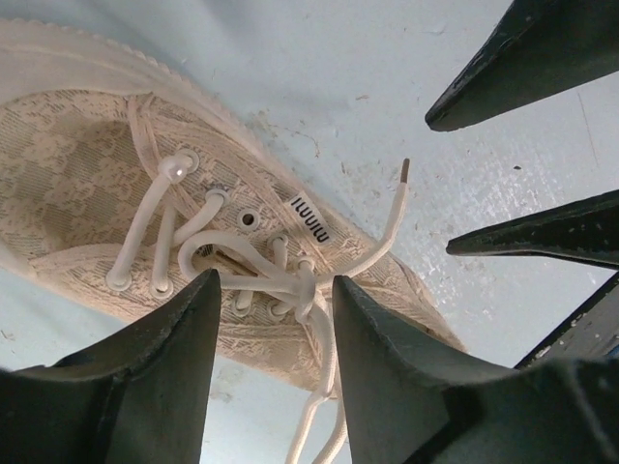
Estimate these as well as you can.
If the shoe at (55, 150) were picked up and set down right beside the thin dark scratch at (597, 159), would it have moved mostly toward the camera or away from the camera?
away from the camera
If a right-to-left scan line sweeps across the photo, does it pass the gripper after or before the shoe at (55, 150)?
before
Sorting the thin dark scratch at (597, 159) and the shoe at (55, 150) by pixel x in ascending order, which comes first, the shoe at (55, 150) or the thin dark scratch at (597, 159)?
the shoe
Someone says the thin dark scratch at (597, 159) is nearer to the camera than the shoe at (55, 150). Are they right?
no
